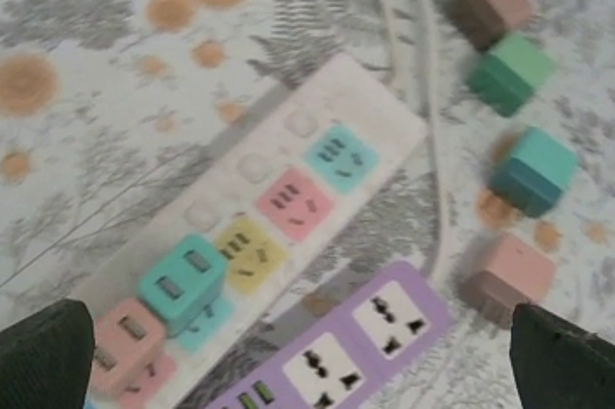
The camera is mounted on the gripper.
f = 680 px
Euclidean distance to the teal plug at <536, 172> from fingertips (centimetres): 32
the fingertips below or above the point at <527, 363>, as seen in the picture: above
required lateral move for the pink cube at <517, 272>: right
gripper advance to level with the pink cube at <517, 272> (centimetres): 16
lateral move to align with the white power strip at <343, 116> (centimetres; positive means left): -3
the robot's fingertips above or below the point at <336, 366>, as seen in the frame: above
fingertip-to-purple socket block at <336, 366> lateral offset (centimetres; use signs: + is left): -2
